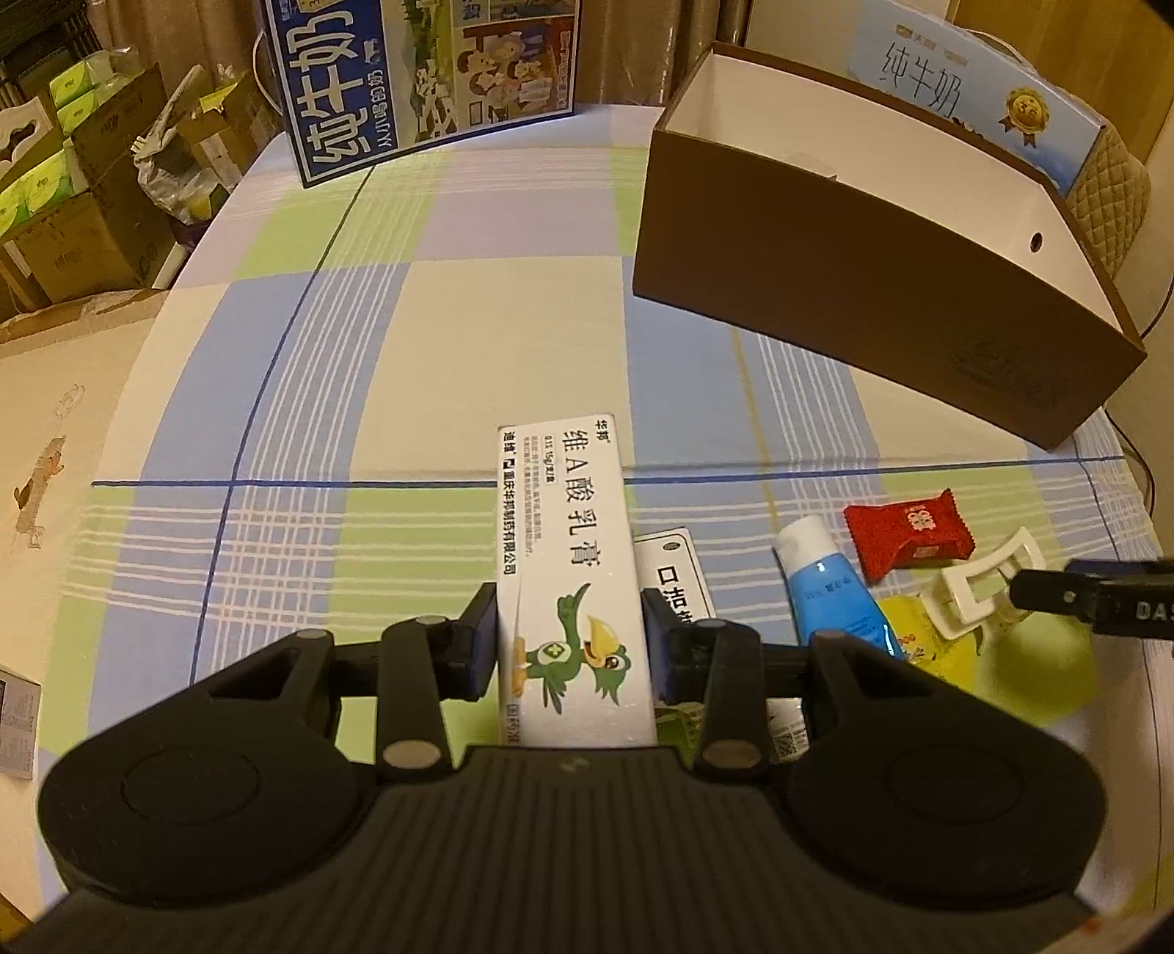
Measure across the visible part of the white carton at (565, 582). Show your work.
Real size ~ 3.7 cm
Opposite edges: (495, 586), (637, 579)
Size in the image = sqrt((637 - 495)**2 + (586 - 579)**2) = 142 px
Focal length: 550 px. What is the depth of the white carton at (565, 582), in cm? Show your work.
Depth = focal length * real size / size in the image = 550 * 3.7 / 142 = 14.3 cm
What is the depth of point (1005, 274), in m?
0.21
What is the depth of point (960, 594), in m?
0.21
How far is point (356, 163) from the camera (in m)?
0.41
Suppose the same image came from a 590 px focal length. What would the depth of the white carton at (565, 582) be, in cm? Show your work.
Depth = focal length * real size / size in the image = 590 * 3.7 / 142 = 15.4 cm
